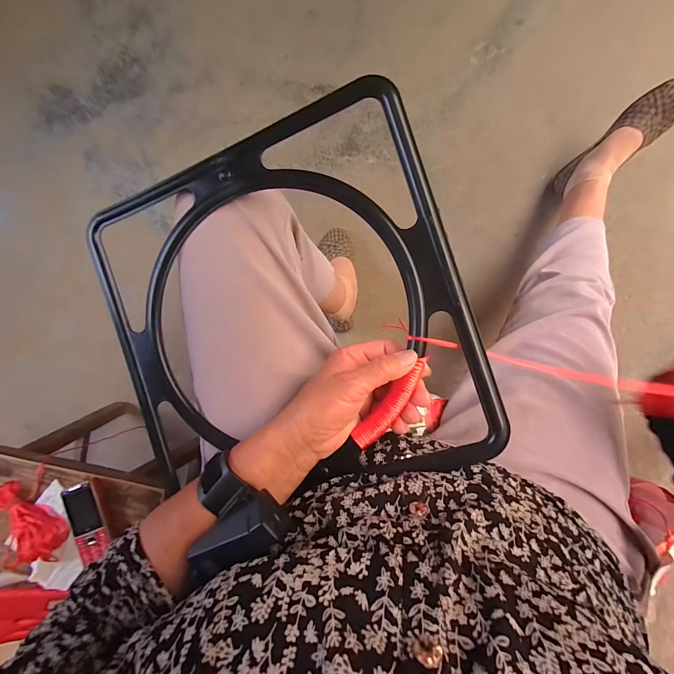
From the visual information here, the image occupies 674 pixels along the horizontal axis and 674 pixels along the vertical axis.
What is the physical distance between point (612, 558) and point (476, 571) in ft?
0.680

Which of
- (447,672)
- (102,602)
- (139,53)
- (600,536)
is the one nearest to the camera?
(447,672)

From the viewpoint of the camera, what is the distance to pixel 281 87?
2.957 ft

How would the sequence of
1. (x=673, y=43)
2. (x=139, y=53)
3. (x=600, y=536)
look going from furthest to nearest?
(x=139, y=53)
(x=673, y=43)
(x=600, y=536)

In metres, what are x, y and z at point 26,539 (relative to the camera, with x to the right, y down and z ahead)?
(-0.480, 0.313, 0.504)

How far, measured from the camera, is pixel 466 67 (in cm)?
85.3

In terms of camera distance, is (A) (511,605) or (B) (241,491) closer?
(A) (511,605)

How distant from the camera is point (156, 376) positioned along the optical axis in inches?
13.16

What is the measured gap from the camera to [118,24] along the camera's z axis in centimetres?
98.7

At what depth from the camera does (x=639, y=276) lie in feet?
2.494

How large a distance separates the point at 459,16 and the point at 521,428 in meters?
1.057

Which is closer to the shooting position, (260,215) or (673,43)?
(260,215)

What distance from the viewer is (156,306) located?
33.1 centimetres

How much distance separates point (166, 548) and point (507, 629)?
0.769 ft

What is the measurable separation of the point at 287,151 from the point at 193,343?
0.764m

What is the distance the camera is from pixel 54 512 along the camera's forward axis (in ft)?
1.741

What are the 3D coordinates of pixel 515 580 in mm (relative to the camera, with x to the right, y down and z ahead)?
(103, 140, 188)

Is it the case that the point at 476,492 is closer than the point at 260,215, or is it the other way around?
the point at 476,492

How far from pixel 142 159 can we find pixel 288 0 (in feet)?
1.982

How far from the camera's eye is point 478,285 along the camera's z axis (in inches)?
32.18

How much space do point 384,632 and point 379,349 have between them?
19.2 centimetres

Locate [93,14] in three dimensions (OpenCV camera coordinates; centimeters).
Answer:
(-74.2, -98.3, 99.4)

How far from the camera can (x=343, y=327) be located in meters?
0.775
